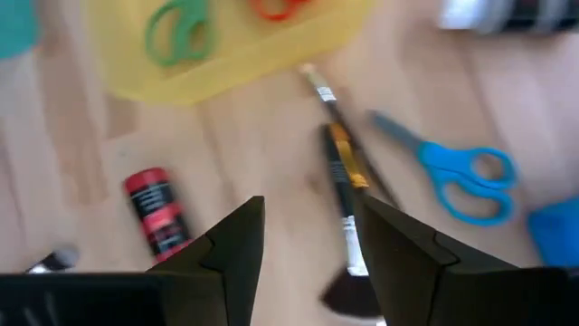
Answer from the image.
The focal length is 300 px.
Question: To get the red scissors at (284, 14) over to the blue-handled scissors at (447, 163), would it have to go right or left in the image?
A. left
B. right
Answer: B.

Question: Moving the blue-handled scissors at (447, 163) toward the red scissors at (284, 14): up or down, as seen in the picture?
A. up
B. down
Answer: A.

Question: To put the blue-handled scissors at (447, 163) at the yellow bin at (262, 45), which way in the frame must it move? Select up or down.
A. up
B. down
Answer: A.

